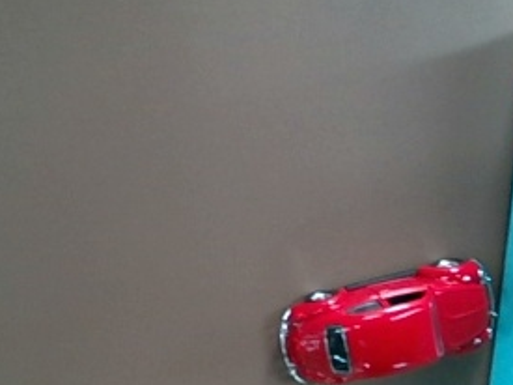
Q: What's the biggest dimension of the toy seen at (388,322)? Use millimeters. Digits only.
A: 93
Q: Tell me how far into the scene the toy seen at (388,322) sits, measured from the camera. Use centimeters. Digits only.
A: 30.1
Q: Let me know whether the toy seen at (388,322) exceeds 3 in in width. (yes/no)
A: No
